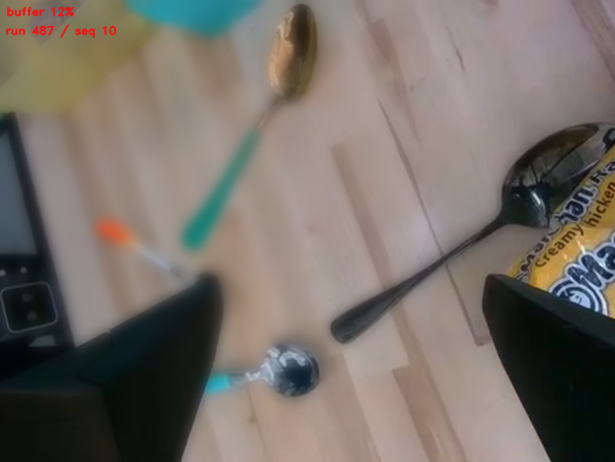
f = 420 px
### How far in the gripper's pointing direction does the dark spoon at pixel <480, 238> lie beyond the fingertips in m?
around 0.136m

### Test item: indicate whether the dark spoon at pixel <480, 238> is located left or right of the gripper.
right

